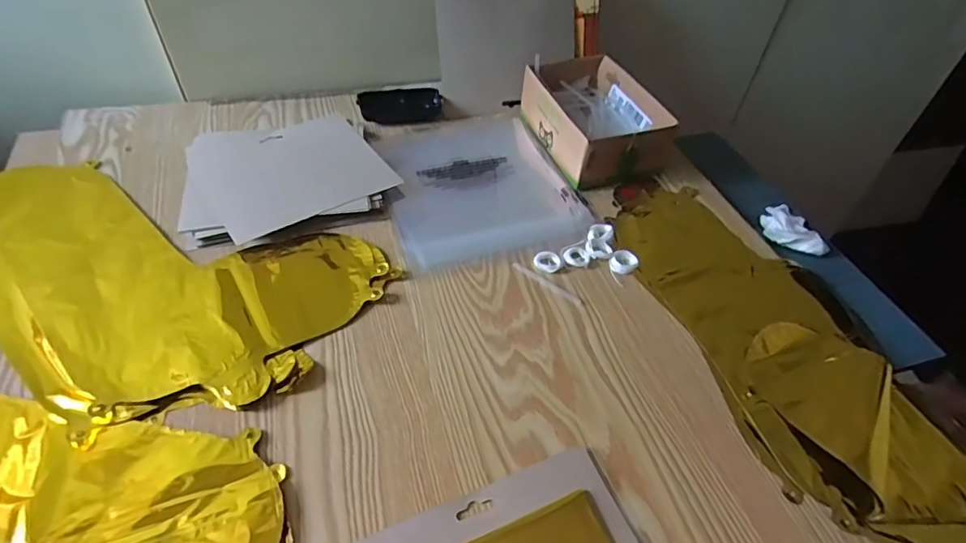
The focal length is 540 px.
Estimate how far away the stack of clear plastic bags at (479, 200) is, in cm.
65.2
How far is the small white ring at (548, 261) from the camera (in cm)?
55.2
